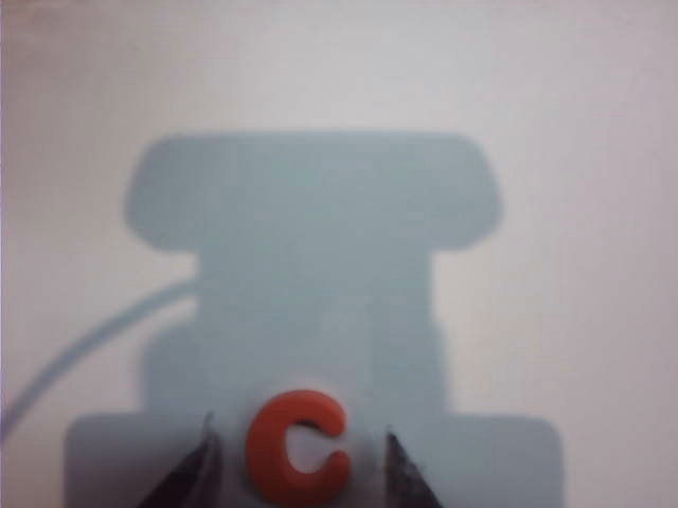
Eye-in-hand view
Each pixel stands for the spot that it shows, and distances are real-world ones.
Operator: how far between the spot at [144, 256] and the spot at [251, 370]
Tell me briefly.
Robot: Just about 1.4 inches.
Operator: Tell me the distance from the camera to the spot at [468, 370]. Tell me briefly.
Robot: Its depth is about 4.3 inches.
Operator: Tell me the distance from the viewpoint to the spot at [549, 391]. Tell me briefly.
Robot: Close to 4.3 inches.
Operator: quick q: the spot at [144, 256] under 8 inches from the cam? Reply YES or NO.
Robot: YES
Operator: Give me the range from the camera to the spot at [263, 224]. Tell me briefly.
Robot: Its depth is about 4.3 inches.
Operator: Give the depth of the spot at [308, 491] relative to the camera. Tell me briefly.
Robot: Close to 4.0 inches.
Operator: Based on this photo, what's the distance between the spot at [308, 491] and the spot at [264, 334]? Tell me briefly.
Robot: About 1.3 inches.
